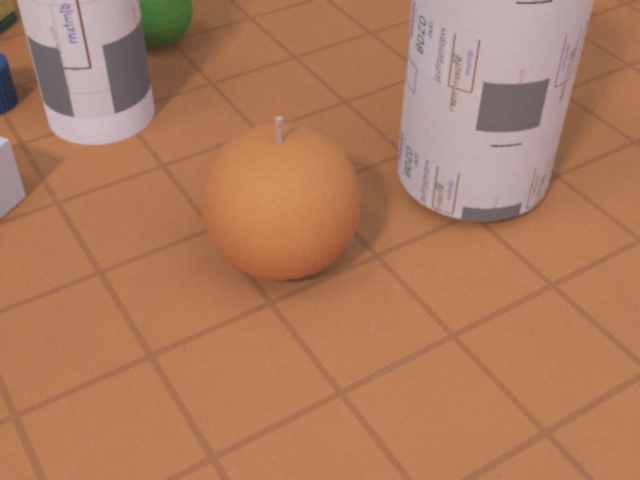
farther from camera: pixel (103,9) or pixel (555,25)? Pixel (103,9) is the more distant one.
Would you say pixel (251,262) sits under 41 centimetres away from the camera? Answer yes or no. yes
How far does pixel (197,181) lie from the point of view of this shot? Approximately 37.5 centimetres.
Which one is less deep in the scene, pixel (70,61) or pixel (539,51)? Pixel (539,51), I think.
